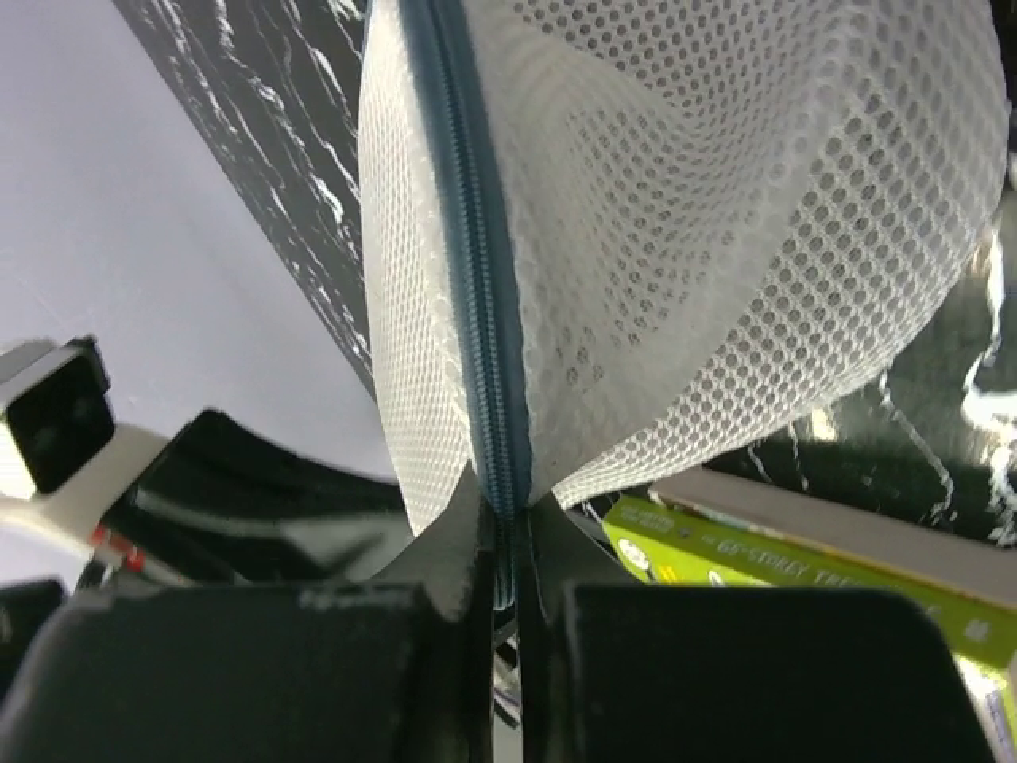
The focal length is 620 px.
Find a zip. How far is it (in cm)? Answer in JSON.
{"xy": [485, 294], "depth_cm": 10.8}
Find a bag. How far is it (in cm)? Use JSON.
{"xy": [661, 223], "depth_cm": 14.1}
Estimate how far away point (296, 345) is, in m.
0.756
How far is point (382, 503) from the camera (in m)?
0.240
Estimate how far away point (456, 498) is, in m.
0.113
